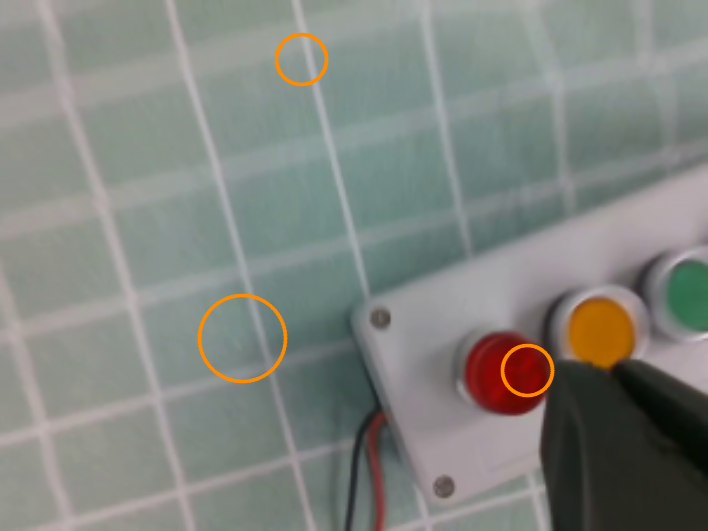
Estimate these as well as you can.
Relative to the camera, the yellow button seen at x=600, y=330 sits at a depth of 21.2 cm.
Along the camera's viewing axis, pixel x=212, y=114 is 27.3 cm out.
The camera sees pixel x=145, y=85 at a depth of 27.0 cm.
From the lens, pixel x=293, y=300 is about 28.0 cm away.
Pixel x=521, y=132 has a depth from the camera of 28.4 cm.
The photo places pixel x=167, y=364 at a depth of 27.7 cm.
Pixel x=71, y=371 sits 27.4 cm from the camera.
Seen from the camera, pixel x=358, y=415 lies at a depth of 28.3 cm.
